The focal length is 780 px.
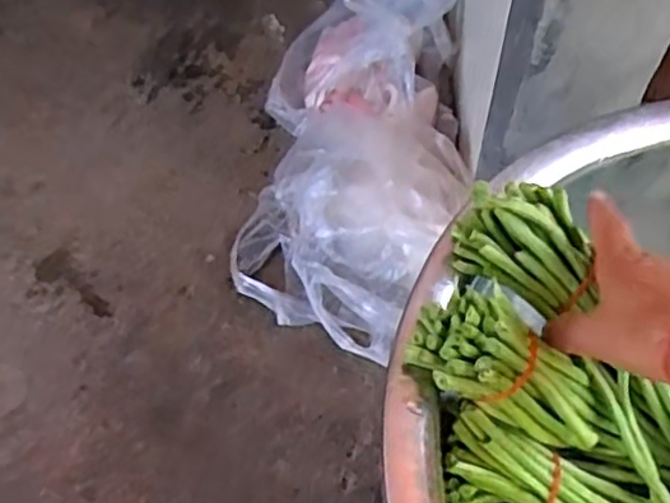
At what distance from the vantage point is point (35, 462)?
857 mm

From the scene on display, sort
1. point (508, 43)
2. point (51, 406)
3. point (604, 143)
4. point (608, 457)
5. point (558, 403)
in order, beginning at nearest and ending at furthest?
point (558, 403)
point (608, 457)
point (604, 143)
point (508, 43)
point (51, 406)

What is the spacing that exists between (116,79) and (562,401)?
0.94m

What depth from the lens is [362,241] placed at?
3.115 ft

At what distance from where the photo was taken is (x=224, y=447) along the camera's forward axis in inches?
34.14

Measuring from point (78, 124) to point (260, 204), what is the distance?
32.4 cm

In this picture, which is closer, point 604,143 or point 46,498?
point 604,143

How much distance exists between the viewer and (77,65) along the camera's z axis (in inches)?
48.70

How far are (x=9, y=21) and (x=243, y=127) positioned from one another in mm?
505

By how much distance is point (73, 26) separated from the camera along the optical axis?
1302 millimetres

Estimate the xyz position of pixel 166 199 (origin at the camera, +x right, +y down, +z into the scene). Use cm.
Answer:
(-23.2, -7.2, 107.5)

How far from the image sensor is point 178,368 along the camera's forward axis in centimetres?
92.2

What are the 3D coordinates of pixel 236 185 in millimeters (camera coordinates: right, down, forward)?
(-136, -91, 1073)

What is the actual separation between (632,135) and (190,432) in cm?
56.8

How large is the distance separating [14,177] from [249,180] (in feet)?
1.07

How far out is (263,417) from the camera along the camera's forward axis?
888 mm

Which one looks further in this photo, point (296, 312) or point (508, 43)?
point (296, 312)

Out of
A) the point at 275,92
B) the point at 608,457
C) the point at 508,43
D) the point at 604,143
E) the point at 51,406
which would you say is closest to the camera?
the point at 608,457

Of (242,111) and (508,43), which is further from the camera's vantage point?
(242,111)

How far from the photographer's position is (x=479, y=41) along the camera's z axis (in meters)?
1.05

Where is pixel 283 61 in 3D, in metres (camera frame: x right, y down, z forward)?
(-0.079, -0.291, 1.192)

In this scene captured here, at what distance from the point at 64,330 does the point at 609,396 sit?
686 mm

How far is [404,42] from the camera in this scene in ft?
3.43
